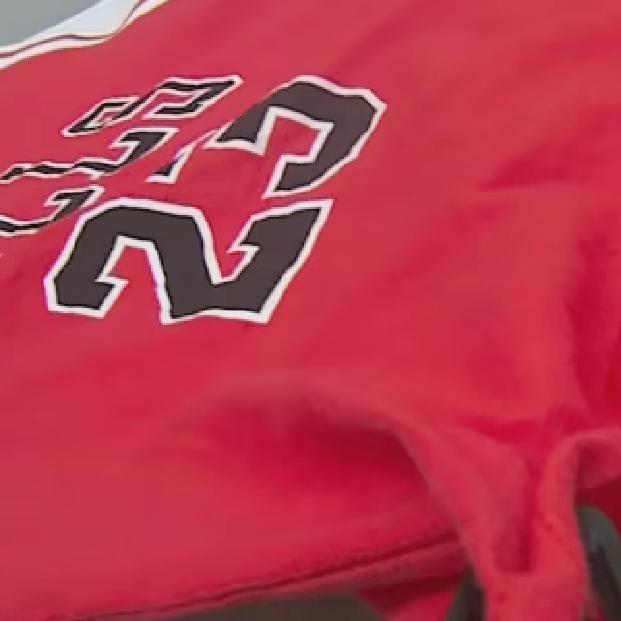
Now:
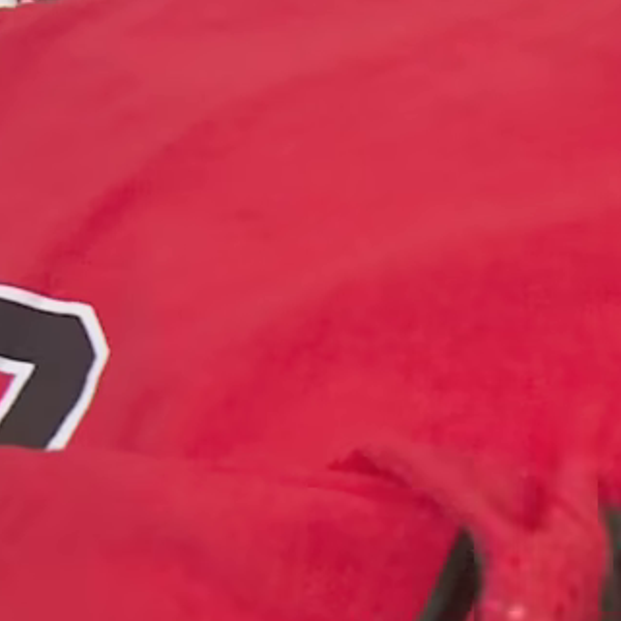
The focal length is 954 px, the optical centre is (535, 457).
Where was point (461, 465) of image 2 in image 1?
out of view
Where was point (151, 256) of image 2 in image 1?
[405, 69]
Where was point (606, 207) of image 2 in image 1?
out of view
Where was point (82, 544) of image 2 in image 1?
[402, 178]
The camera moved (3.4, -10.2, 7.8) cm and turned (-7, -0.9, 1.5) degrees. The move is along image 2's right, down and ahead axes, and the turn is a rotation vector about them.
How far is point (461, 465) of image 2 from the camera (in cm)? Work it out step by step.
In image 1: out of view, so can't triangulate
Depth by eye ≈ 11.2 cm
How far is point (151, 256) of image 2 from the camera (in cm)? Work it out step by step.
In image 1: (405, 69)
Lens distortion: small
Corrected for the turn = (405, 69) rotated by (7, 0.9, -1.5) degrees = (401, -70)
Shift in y = -70 − 256 = -326 px
Pixels from centre = -70 − 457 = -527 px
Depth = (focal length × move down − pixels from centre × move ahead) ÷ shift = (954 × (-10.2) − (-527) × 7.8) ÷ (-326) = (-9730.8 − (-4110.6)) ÷ (-326) = -5620.2 ÷ (-326) = 17.2 cm
